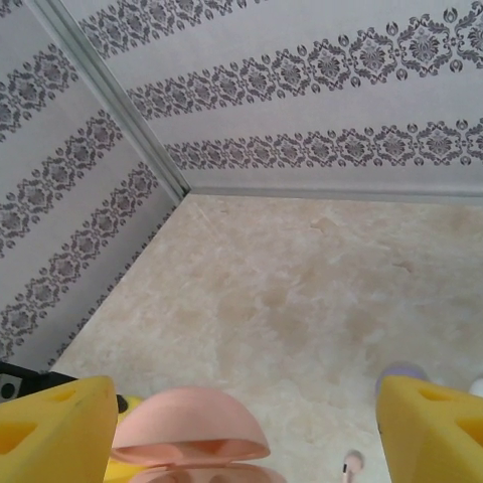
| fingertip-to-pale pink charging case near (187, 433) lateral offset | 1.5 centimeters left |
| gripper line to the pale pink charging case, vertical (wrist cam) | 1.3 centimeters down |
